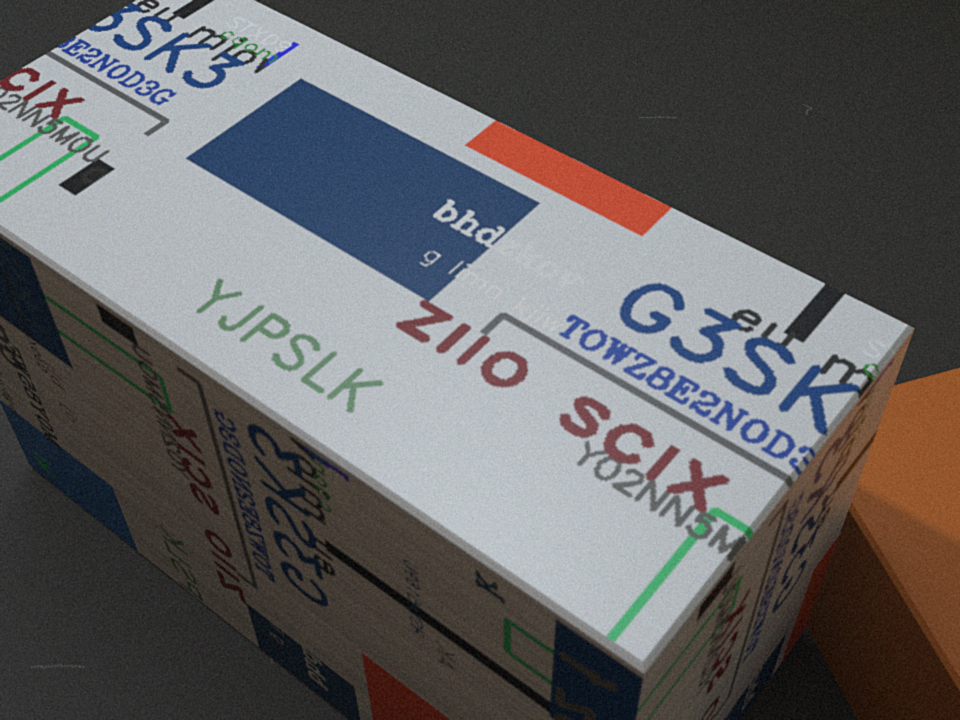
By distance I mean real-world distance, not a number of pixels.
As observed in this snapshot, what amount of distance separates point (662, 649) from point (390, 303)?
6.4cm

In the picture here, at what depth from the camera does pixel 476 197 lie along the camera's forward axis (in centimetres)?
19.7

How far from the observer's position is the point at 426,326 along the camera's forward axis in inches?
7.08

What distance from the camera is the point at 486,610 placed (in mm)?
163

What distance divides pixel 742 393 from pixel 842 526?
60mm

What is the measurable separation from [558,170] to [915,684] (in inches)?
3.98

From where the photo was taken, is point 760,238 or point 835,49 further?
point 835,49

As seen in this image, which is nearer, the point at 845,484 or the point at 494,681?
the point at 494,681

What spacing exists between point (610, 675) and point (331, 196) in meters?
0.087

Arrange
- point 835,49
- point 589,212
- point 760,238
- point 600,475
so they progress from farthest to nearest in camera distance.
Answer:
point 835,49, point 760,238, point 589,212, point 600,475

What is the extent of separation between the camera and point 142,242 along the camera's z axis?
192mm

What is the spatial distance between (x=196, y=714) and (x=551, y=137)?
0.179m

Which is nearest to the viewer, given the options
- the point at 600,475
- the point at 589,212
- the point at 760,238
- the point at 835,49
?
the point at 600,475

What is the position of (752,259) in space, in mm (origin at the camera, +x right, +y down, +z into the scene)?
(40, -15, 188)

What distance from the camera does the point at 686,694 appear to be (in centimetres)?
17.4

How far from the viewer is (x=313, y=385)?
173mm

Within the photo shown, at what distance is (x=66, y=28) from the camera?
37.8 centimetres

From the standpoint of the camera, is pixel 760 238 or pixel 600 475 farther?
pixel 760 238

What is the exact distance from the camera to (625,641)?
0.147 m

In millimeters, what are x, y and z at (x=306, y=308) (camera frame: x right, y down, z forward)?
(-25, -7, 182)

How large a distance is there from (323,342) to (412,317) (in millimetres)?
13

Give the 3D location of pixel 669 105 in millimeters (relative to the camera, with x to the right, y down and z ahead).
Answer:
(52, -70, 351)

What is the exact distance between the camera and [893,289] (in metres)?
0.304
